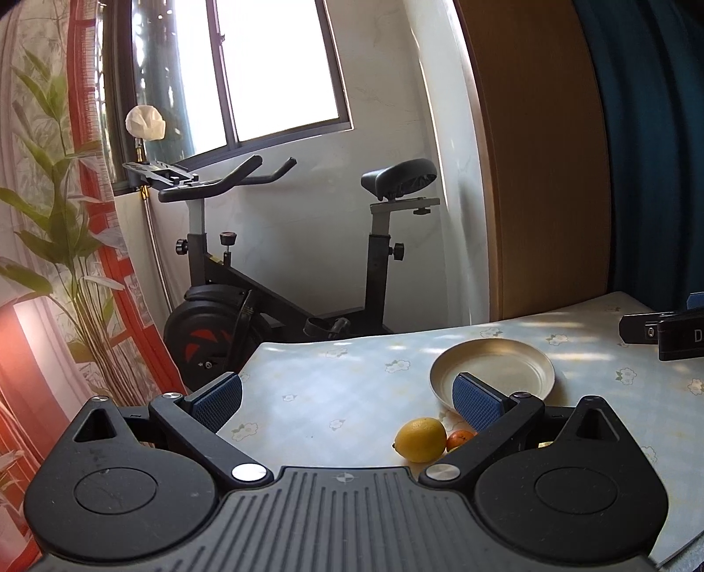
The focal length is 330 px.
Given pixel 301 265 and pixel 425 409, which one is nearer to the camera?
pixel 425 409

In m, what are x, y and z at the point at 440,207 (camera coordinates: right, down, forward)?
(0.346, -0.331, 1.142)

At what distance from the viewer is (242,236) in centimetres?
126.1

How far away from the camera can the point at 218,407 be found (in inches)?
4.47

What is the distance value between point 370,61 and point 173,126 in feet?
2.992

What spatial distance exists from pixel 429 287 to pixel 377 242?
44.2 cm

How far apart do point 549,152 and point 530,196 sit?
0.343ft

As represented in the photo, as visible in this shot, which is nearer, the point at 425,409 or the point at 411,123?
the point at 425,409

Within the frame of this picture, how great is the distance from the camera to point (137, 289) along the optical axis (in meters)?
0.741

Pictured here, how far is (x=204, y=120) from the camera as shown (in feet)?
3.943

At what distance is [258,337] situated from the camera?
1059 mm

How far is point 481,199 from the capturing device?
0.669 meters

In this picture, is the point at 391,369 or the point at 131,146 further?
the point at 131,146

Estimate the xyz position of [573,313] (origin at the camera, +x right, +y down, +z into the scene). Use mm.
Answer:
(482, 35, 576)

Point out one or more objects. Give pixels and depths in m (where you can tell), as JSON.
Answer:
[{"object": "small orange", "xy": [460, 440]}, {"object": "lemon", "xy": [420, 439], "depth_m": 0.340}]

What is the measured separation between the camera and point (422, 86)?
0.979 metres

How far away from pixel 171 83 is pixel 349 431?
1574 millimetres

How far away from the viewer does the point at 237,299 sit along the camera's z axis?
3.366 ft
